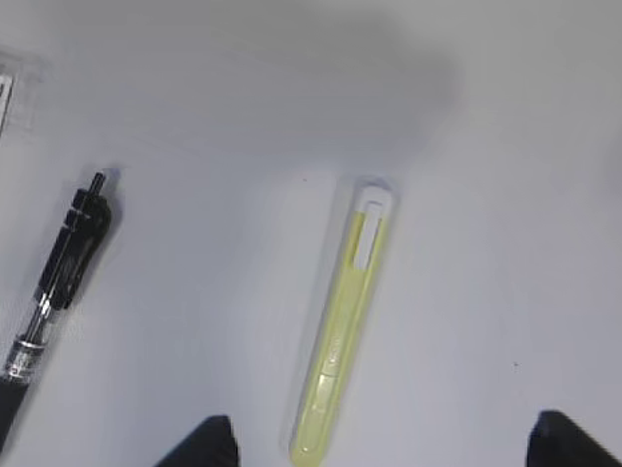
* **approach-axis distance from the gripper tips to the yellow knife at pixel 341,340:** 150 mm
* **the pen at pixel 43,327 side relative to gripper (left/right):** Left
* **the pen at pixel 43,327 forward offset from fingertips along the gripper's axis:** 144 mm
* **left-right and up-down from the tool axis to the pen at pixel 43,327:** Left by 134 mm and down by 50 mm
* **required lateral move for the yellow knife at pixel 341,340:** Left
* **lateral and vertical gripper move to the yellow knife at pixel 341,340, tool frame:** Left by 14 mm and down by 62 mm
